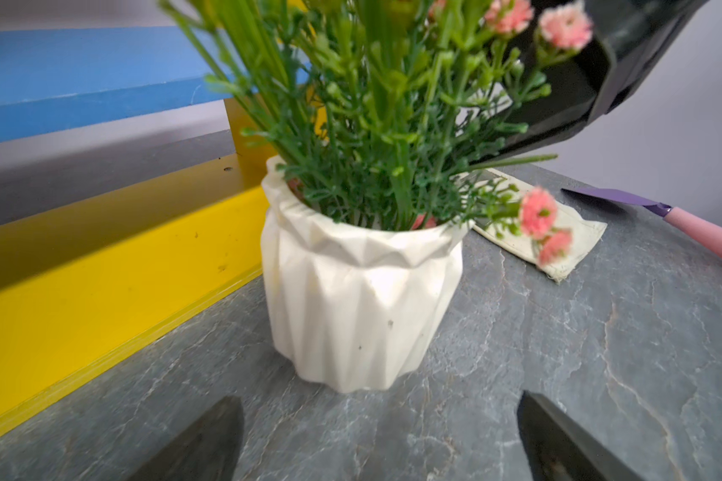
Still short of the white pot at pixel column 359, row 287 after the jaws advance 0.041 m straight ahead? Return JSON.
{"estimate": false}
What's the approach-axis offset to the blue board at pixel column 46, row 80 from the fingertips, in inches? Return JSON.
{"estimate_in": 3.4}
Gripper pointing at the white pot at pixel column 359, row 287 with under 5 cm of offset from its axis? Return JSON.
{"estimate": true}
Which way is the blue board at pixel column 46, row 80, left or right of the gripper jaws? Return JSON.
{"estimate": "left"}
